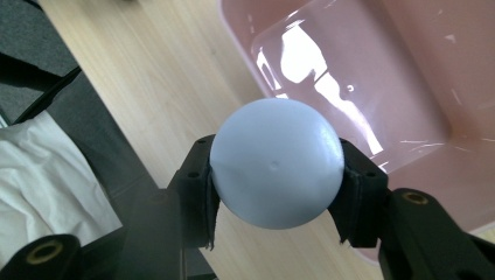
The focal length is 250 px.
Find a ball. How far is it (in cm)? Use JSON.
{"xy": [277, 154], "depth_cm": 8.0}
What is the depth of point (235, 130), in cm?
8.3
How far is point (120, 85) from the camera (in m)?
0.311
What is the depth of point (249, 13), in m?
0.225
